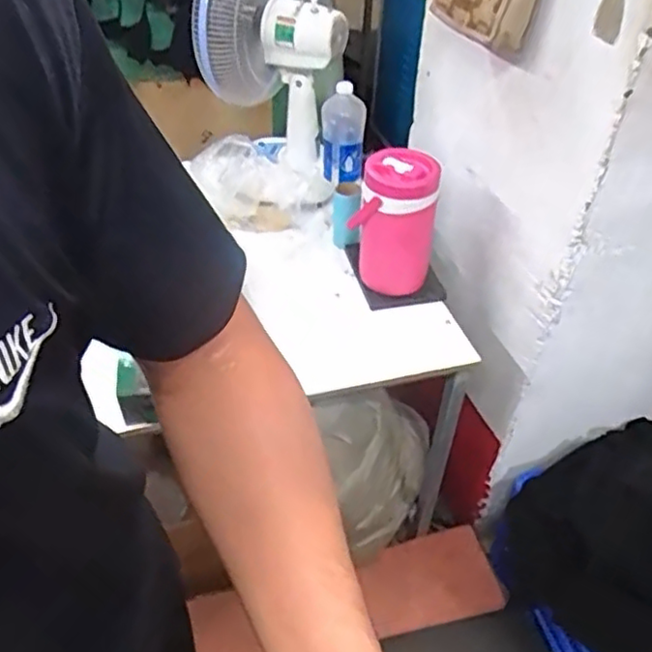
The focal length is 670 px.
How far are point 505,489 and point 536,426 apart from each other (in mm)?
283

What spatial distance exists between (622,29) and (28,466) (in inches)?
38.06

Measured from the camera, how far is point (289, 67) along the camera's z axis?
1.366 m

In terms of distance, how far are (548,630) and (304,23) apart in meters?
1.365

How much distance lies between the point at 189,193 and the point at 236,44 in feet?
3.739

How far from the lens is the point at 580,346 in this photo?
52.49 inches

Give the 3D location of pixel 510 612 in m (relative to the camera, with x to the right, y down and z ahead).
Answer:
(0.416, 0.647, 1.501)

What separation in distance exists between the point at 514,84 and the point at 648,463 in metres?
0.907

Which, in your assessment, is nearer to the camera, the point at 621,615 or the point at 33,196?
the point at 33,196

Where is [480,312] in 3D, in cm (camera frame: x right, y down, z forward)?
(33.4, -2.8, 144.2)

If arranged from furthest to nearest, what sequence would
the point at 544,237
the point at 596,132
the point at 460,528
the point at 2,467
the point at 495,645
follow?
the point at 460,528
the point at 495,645
the point at 544,237
the point at 596,132
the point at 2,467

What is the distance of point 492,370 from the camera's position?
1442 millimetres

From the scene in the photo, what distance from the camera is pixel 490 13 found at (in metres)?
1.051

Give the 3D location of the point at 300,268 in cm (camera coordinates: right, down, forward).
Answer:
(-5.5, -12.3, 142.7)

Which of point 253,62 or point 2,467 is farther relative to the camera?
point 253,62

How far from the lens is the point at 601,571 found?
1.332 meters

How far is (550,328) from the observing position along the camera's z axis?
1249mm

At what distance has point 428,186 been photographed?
3.778ft

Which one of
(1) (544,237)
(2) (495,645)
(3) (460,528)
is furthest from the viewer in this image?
(3) (460,528)

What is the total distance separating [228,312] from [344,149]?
1.019 meters

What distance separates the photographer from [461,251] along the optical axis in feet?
4.770

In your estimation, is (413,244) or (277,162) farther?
(277,162)

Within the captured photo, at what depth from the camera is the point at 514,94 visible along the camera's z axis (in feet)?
3.868
